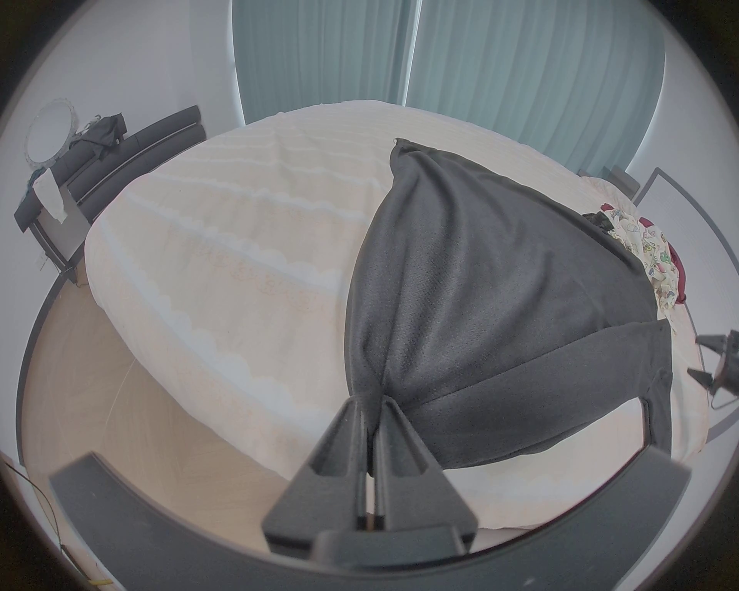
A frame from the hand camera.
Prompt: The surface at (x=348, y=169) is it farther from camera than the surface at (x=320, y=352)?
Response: Yep.

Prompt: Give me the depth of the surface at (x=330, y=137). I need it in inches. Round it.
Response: 13 inches.

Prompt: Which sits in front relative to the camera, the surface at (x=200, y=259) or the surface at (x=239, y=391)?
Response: The surface at (x=239, y=391).

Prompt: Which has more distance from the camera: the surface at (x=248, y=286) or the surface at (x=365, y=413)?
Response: The surface at (x=248, y=286).

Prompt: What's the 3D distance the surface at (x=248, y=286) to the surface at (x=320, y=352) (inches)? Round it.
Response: 3 inches.

